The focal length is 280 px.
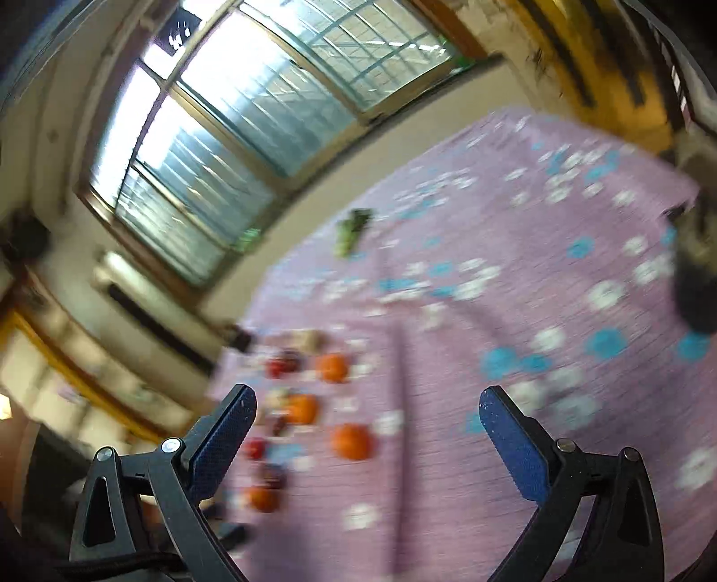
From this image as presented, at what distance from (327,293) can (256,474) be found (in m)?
0.30

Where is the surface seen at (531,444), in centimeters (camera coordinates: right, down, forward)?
(5.0, 4.1, 6.5)

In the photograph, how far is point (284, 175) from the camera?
1485 mm

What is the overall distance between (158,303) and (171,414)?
0.91 meters

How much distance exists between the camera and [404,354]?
0.25 meters

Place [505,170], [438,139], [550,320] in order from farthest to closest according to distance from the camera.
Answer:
[438,139] > [505,170] > [550,320]

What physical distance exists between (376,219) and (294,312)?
24.7 cm

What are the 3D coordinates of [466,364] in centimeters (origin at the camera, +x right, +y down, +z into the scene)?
(7.6, 4.2, 19.7)

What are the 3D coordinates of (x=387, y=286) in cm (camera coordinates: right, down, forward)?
(2.7, -2.8, 34.7)

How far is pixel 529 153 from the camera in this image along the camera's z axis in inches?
11.84

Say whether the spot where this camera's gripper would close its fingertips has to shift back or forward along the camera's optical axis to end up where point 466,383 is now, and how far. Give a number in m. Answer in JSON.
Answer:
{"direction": "forward", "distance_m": 0.059}

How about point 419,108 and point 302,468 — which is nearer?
point 302,468

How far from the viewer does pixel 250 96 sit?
1.16 m

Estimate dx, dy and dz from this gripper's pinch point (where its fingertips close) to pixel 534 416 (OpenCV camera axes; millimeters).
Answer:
(102, 29, 8)

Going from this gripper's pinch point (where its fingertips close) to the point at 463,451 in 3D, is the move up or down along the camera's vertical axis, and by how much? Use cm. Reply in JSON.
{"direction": "down", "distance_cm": 5.8}

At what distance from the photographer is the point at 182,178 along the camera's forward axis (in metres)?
1.49

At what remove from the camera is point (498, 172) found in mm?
330

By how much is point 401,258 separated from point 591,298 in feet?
0.84

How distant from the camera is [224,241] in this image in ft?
5.82

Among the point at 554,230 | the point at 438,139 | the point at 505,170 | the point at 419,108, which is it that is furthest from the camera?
the point at 438,139

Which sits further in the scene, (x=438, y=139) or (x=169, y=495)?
(x=438, y=139)

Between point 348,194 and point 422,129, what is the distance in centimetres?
51.3

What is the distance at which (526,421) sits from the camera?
0.08 metres

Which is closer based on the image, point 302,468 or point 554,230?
point 554,230

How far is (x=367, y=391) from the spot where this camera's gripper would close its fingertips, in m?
0.13

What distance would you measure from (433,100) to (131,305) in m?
2.33

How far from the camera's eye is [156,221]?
5.549 ft
